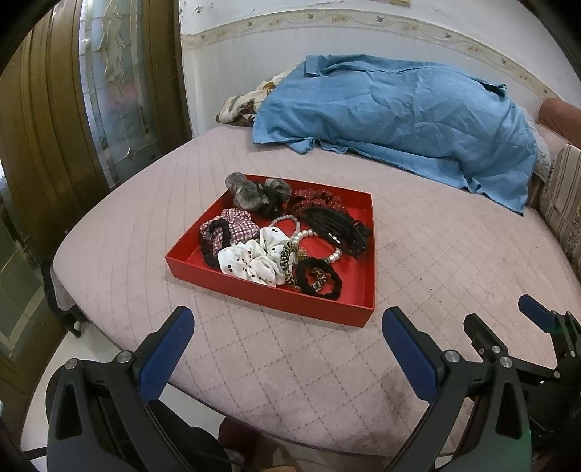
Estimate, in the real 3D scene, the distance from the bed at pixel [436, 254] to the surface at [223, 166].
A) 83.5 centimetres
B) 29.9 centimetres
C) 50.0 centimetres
C
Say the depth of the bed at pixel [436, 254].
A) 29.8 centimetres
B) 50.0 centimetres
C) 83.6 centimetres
A
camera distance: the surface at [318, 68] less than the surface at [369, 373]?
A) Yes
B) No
B
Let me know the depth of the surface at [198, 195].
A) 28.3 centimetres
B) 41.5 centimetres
B
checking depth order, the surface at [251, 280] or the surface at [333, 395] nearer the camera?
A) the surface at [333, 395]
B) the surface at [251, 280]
A
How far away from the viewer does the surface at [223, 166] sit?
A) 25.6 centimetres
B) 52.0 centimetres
B
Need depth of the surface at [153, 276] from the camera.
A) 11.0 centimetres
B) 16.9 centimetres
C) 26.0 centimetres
C
